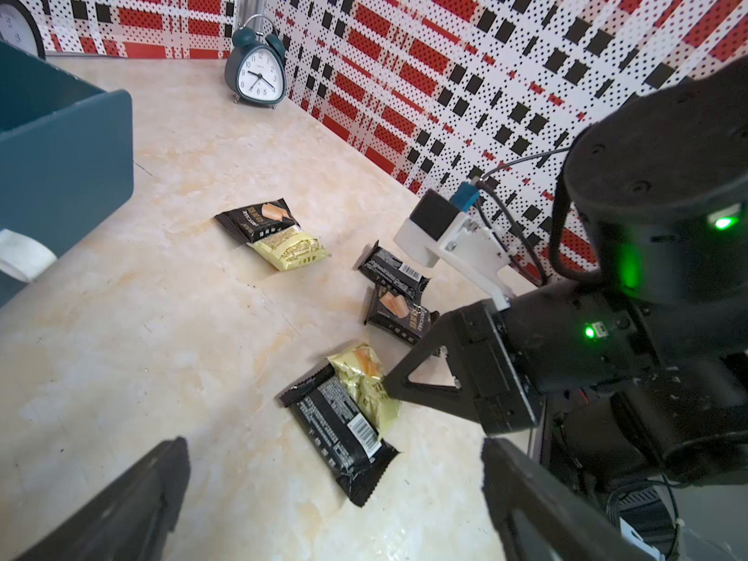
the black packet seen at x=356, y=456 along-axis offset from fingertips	8.4 centimeters.
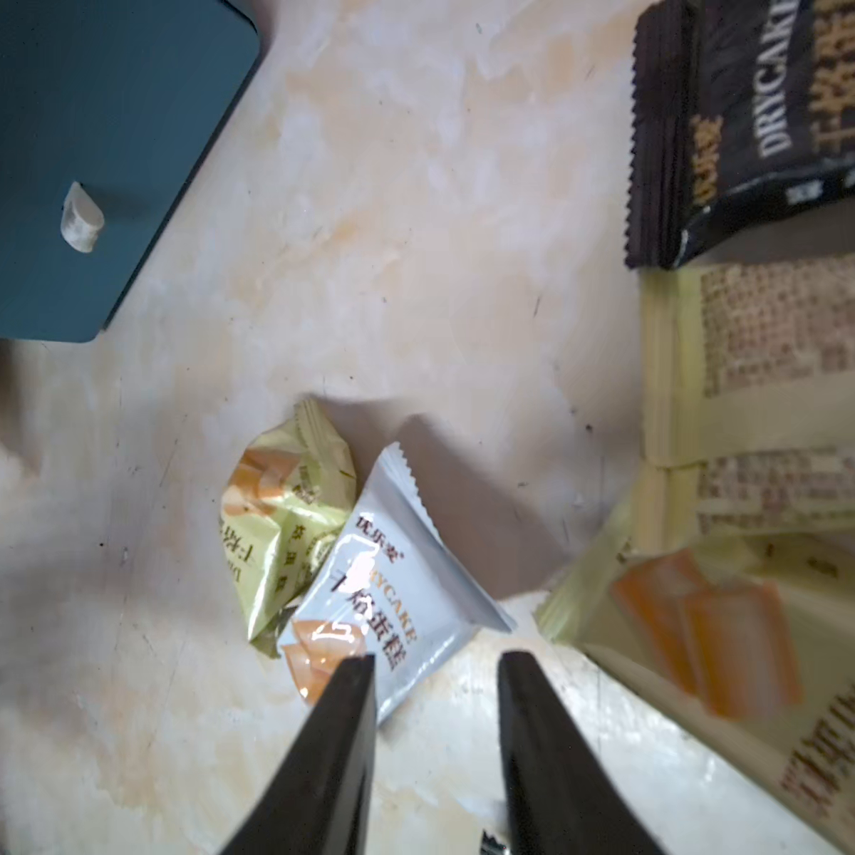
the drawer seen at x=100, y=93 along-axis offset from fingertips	13.6 centimeters.
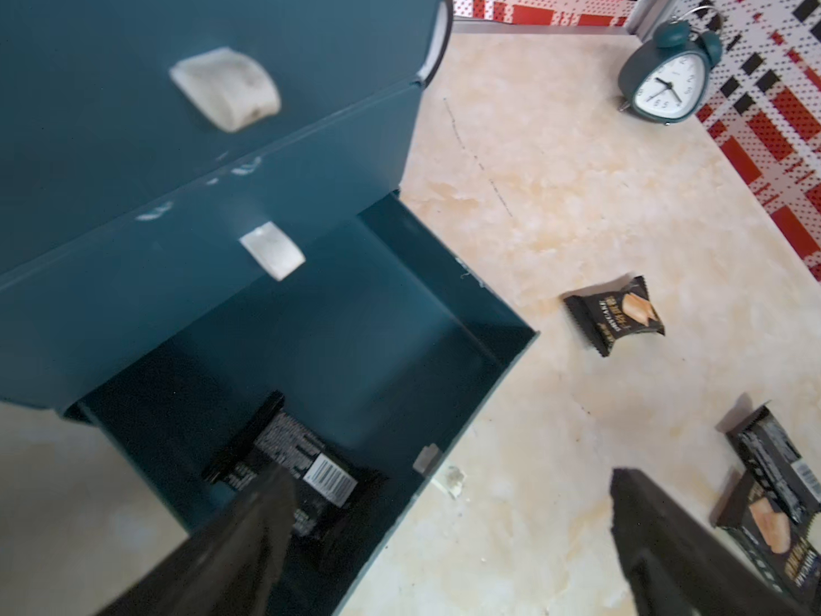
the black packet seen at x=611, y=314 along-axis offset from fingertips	20.3 centimeters.
